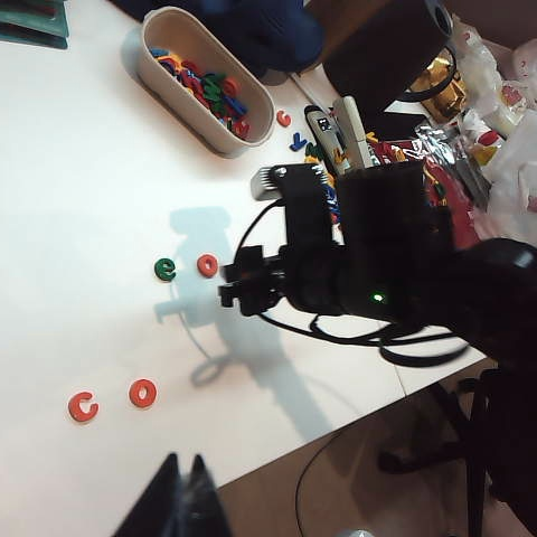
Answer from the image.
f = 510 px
**Question:** how long the beige tray located at <170, 28> is?
**Answer:** 18.9 centimetres

**Question:** How far back from the lens is the beige tray located at <170, 28>?
**Answer:** 61.6 centimetres

